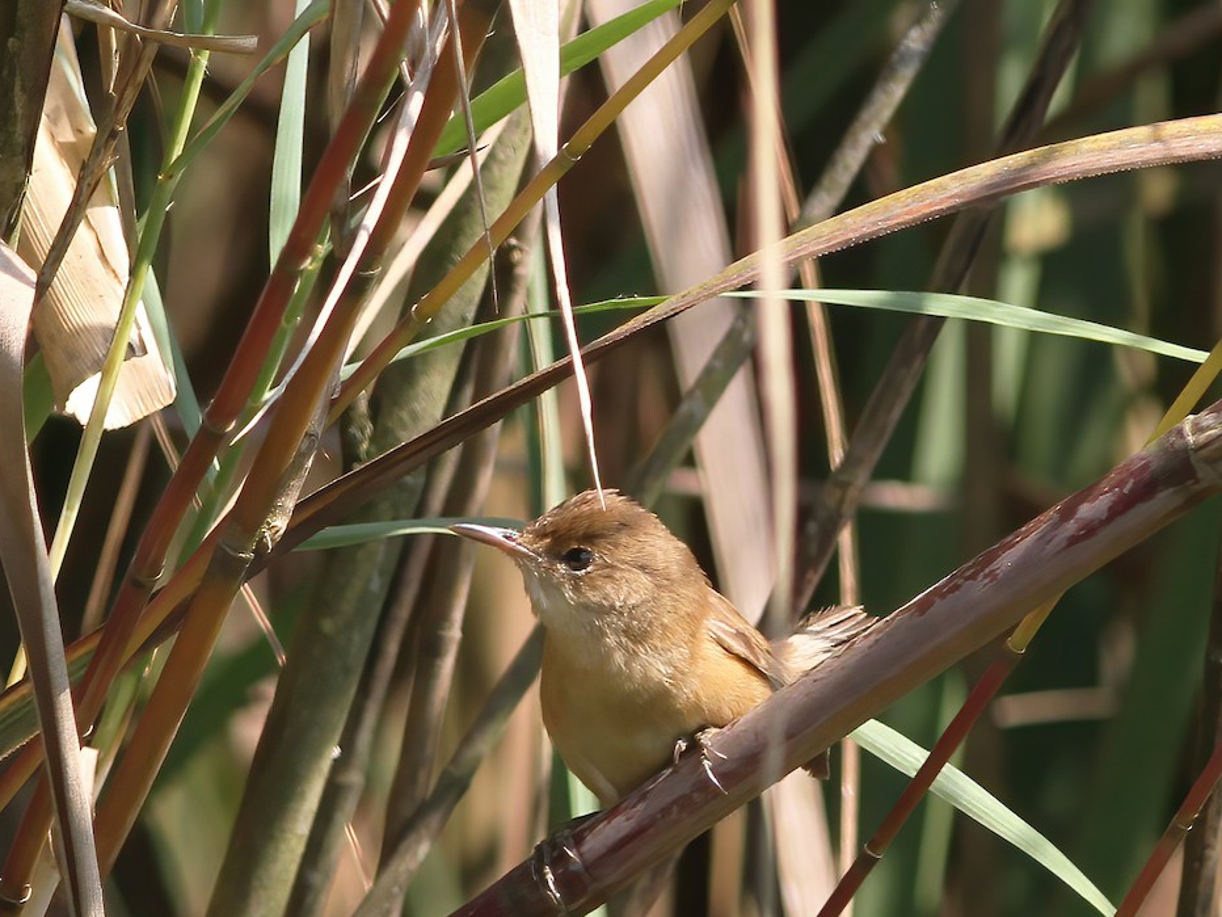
How far is the small brown bird at (644, 638) from me, looking through this camera?
1. 0.169 meters
2. 0.281 meters
3. 0.467 meters
4. 0.775 meters
3.
Quick one: depth of pixel (173, 806)?
1. 5.622 meters
2. 1.186 meters
3. 0.545 meters
4. 2.583 meters
3.
Pixel (1046, 539) closer than the thin green blade of grass at (1037, 853)?
1. No
2. Yes
2.
What's the distance between the pale dried leaf sheath at (84, 268) and the small brown bird at (644, 638)?
1. 0.321 meters
2. 0.702 meters
3. 0.147 meters
4. 1.538 meters
3.
Let me check the distance from pixel (173, 806) to the thin green blade of grass at (1037, 853).
1. 0.525 meters
2. 0.769 meters
3. 0.359 meters
4. 0.245 meters
4.
Given pixel (1175, 656) and the pale dried leaf sheath at (84, 268), return the one farther from the camera.
1. the pale dried leaf sheath at (84, 268)
2. pixel (1175, 656)
2.
How far back from the lens is pixel (24, 0)?
1. 0.321 meters
2. 0.693 meters
3. 1.494 meters
4. 0.149 meters
1.
Tell me how far it is between pixel (1175, 656) and pixel (24, 0).
1. 0.117 meters
2. 0.292 meters
3. 0.185 meters
2.
